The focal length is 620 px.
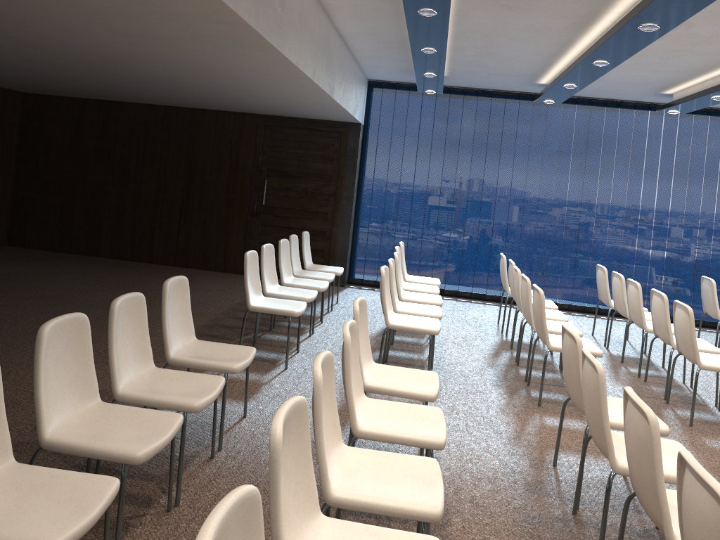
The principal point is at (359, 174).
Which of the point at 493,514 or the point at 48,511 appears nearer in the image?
the point at 48,511

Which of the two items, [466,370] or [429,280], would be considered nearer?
[466,370]

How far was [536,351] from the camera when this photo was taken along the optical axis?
652 cm

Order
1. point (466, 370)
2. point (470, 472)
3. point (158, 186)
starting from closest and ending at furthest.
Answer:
point (470, 472)
point (466, 370)
point (158, 186)

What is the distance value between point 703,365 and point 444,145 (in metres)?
5.11

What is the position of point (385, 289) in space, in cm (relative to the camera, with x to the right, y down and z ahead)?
(22, 100, 538)

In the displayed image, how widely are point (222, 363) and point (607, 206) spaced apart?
701 cm

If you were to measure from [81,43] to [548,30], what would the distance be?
4008mm

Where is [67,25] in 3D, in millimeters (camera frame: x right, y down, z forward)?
(-1993, -1018, 4204)

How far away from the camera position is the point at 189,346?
12.7ft

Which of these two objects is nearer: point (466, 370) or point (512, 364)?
point (466, 370)

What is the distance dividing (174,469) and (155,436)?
82 cm

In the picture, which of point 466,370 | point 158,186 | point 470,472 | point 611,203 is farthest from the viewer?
point 158,186

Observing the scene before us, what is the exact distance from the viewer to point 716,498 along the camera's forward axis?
1670mm

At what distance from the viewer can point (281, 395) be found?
4.47 metres

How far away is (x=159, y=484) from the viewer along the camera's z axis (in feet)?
10.1

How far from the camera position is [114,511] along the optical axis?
9.20 ft

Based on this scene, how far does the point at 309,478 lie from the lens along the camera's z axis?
6.72 feet

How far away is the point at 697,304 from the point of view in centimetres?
878

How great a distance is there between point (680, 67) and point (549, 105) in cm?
261

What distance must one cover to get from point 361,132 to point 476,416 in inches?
217

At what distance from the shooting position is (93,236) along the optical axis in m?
9.65

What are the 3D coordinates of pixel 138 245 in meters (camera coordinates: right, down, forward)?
(-3.44, 1.09, 9.55)
